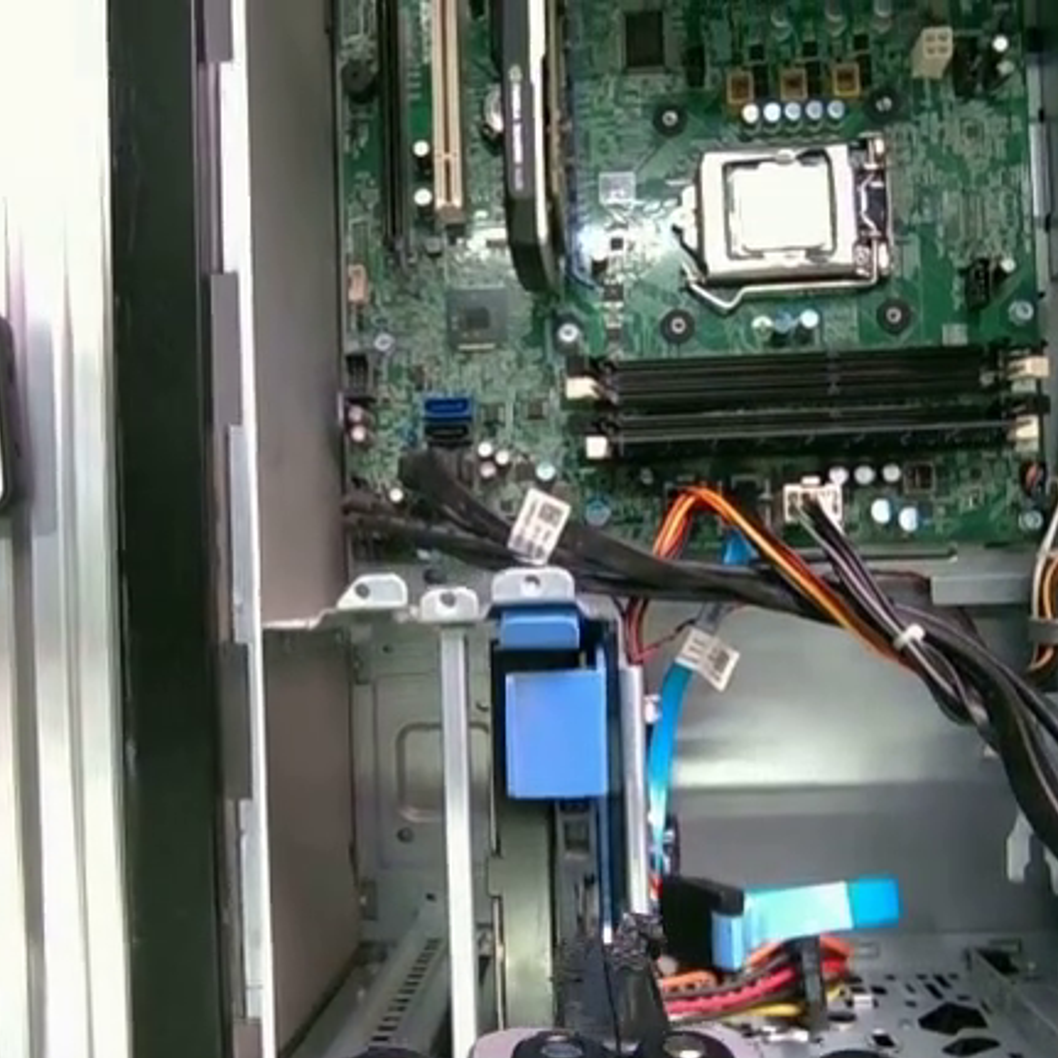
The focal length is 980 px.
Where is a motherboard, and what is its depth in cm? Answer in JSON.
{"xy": [673, 244], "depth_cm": 34.2}
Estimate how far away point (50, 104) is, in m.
0.377
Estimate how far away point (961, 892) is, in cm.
34.9
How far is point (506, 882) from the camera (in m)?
0.208
